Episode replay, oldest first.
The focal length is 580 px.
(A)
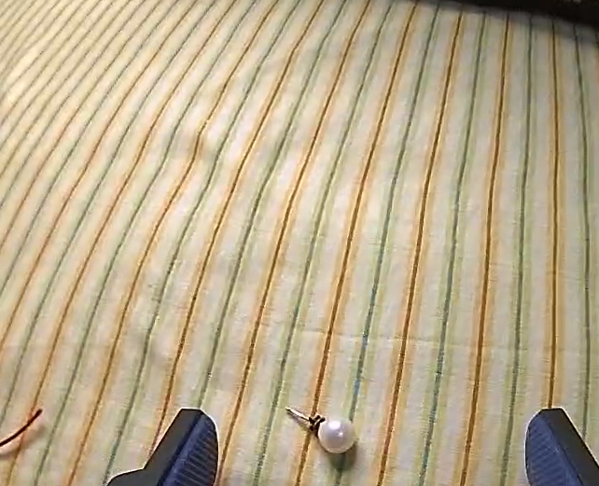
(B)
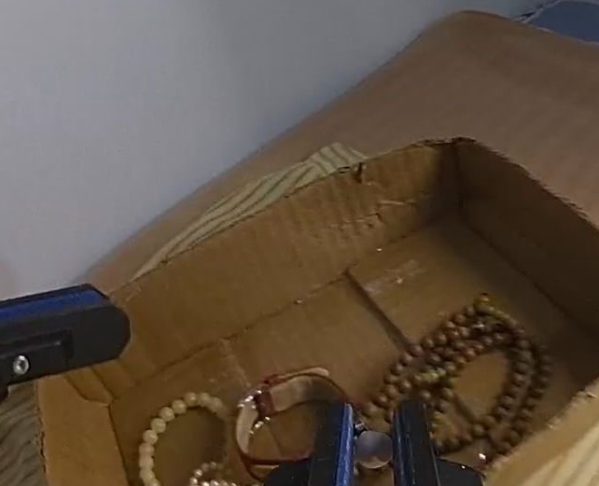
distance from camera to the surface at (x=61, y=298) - 0.17 metres.
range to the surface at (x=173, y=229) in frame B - 0.42 metres.
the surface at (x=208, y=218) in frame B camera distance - 0.41 metres.
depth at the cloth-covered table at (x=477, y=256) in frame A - 0.15 metres.
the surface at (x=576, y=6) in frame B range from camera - 0.63 metres.
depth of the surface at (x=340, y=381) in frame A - 0.13 metres.
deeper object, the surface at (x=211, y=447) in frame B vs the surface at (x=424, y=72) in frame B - The surface at (x=424, y=72) in frame B.
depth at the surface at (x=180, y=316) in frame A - 0.15 metres.
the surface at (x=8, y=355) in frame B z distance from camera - 0.14 metres.
